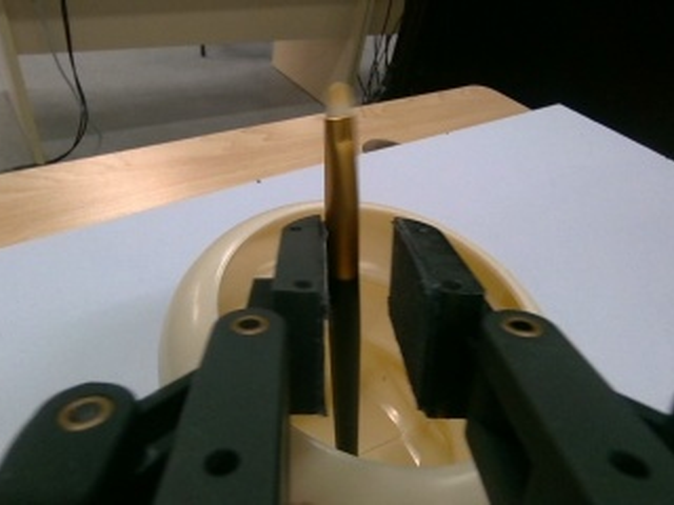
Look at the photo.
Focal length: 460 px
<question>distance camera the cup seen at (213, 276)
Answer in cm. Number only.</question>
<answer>10.4</answer>
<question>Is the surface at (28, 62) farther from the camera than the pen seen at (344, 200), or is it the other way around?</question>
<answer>surface at (28, 62)</answer>
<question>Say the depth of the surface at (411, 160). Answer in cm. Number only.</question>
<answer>37.2</answer>
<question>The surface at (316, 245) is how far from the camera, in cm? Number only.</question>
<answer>9.3</answer>
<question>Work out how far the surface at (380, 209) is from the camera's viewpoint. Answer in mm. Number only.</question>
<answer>131</answer>
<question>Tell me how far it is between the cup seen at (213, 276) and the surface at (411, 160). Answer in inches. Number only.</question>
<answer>11.5</answer>
